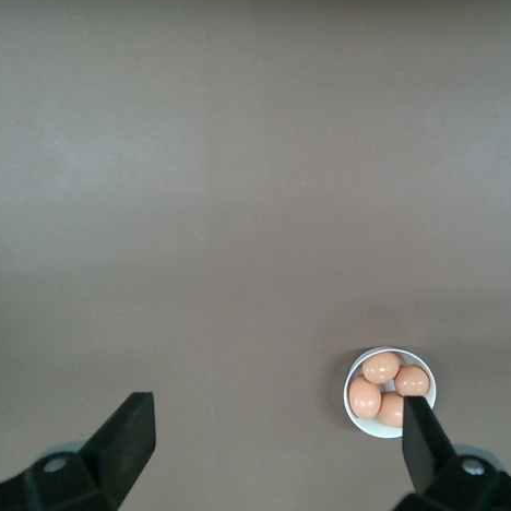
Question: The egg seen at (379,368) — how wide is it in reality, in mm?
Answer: 48 mm

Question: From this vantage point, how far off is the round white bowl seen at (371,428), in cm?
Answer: 53.7 cm

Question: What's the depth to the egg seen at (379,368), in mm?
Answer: 528 mm

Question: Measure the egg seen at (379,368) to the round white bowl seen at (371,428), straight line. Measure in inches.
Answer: 3.2 in

